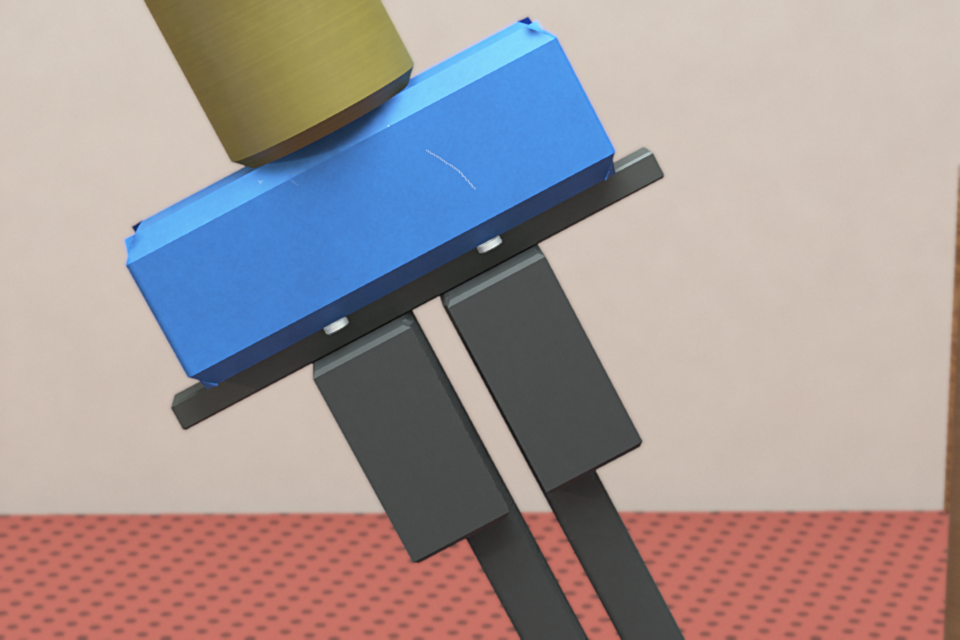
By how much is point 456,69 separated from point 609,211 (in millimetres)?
2596

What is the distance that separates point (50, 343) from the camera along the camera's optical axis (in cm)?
317.9

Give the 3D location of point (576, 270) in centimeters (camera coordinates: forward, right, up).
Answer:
(314.5, 11.0, 5.7)

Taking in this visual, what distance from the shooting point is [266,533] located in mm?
3179

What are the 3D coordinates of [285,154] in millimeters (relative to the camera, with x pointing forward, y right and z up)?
(530, -38, 32)

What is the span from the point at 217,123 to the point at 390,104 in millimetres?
34

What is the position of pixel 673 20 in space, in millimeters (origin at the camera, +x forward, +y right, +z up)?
(3056, 215, 333)

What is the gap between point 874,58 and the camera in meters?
3.066

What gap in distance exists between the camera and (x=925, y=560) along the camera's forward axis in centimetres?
308.4

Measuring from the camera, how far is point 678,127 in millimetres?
3093

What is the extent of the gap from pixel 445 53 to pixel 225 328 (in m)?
2.553

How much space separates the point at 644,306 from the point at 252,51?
2.646 metres

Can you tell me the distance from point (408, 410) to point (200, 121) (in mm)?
2589

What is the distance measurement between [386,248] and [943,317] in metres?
2.680

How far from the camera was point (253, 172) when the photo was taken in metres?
0.534

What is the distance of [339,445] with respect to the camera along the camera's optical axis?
3213 millimetres

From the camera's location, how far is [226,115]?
20.89 inches

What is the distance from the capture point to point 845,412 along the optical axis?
3193 millimetres
